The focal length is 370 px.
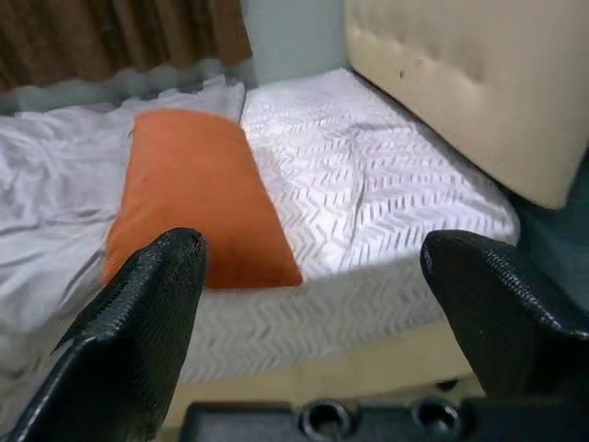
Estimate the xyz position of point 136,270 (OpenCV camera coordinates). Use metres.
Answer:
(-0.031, 0.010, 0.073)

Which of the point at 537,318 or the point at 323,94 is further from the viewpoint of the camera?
the point at 323,94

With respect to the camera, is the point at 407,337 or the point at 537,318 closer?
the point at 537,318

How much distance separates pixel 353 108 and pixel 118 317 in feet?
3.10

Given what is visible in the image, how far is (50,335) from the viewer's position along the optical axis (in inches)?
19.24

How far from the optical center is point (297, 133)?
0.87 metres

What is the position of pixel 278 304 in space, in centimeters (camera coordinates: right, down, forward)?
(-2.3, 12.4, 52.7)

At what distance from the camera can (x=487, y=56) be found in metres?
0.52

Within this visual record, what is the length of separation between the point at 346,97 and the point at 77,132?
738 mm

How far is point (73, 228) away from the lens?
1.858ft

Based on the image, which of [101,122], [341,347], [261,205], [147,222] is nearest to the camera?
[147,222]

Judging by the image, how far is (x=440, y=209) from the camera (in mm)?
571

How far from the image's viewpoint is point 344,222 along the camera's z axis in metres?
0.58

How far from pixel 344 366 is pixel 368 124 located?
51.9 centimetres

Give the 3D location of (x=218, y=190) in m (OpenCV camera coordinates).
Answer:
(-0.104, -0.036, 0.507)

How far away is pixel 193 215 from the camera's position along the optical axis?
1.498ft

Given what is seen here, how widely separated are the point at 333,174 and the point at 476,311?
620 mm

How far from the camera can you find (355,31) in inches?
42.34

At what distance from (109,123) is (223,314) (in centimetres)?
76.3

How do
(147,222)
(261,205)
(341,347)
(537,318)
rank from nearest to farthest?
(537,318), (147,222), (261,205), (341,347)

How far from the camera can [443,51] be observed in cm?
63.6

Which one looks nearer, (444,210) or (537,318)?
(537,318)

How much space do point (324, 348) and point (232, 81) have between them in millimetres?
904
